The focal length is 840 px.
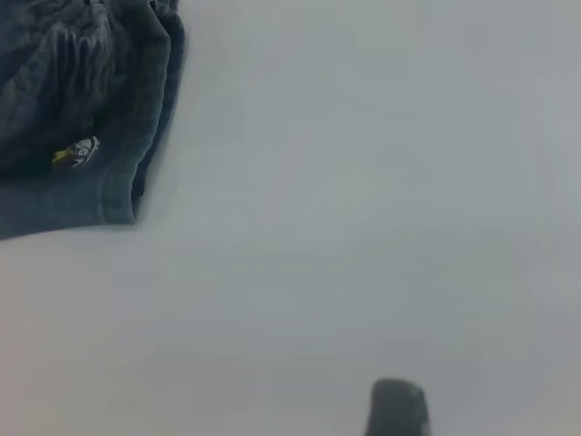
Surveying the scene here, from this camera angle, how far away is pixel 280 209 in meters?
0.503

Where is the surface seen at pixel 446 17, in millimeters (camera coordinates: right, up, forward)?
(106, 136, 563)

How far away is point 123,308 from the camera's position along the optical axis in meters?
0.485

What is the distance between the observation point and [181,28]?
1.882ft

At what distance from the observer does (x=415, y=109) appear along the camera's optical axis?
527 mm

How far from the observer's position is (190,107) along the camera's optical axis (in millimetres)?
553

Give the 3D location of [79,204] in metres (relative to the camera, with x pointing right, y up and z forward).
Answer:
(-0.126, 0.008, 0.508)

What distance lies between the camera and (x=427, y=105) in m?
0.527

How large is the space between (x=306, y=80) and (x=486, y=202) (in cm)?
15.0

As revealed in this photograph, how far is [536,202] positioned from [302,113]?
158 millimetres

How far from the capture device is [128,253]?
505 mm

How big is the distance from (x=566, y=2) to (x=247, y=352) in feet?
1.036

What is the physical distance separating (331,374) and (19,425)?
0.168m

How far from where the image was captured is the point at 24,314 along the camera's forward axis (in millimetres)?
493
